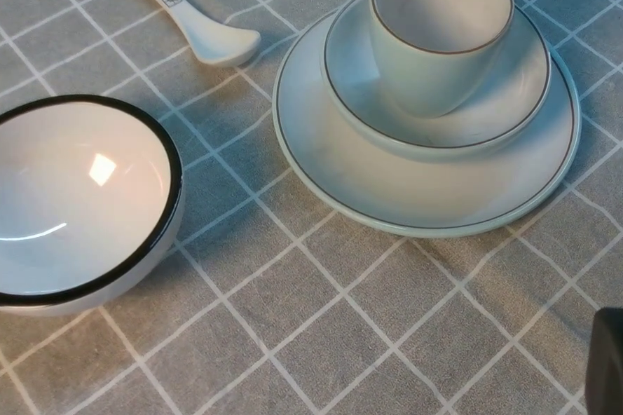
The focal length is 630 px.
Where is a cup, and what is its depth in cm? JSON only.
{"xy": [442, 10], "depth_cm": 34.6}
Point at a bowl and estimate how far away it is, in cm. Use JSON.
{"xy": [66, 172], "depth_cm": 32.8}
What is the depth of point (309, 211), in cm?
35.4
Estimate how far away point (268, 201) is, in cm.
35.7
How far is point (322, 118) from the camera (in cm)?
37.3
